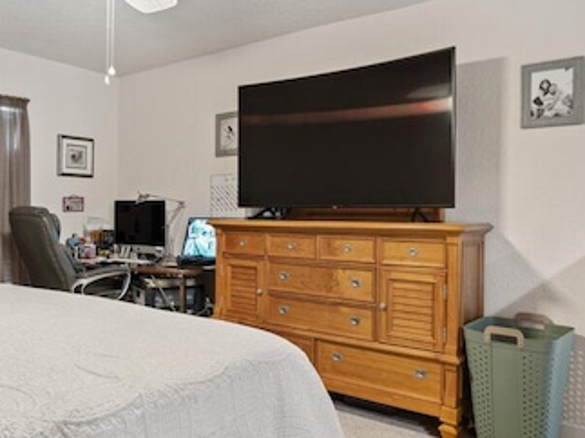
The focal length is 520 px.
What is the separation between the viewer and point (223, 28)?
3.64 m

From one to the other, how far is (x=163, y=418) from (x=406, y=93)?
2459mm

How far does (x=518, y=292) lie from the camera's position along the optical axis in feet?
9.82

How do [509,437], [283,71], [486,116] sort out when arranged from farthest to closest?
[283,71], [486,116], [509,437]

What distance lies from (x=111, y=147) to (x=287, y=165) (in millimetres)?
2241

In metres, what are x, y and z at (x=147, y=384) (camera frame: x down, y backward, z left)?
(0.33, -1.01, 0.29)

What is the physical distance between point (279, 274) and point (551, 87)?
1.80 m

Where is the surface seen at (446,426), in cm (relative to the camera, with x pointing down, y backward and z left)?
(103, -267, -75)

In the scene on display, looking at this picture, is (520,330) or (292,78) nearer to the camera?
(520,330)

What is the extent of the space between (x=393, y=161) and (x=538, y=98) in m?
0.81

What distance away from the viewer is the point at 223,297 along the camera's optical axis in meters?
3.46

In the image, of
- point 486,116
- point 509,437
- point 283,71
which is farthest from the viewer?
point 283,71

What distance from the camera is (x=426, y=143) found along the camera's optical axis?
2938mm

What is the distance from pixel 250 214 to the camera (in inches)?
156

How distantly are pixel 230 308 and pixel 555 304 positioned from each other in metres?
1.87

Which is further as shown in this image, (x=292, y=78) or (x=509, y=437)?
(x=292, y=78)

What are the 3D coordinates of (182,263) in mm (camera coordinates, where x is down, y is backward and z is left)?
(343, -3962, 864)

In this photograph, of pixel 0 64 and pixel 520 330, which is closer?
pixel 520 330

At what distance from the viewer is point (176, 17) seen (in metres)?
3.42

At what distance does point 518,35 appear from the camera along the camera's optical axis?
3.00m

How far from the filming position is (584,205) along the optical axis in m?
2.82

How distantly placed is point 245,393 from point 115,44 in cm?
353

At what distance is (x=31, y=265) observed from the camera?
354 centimetres
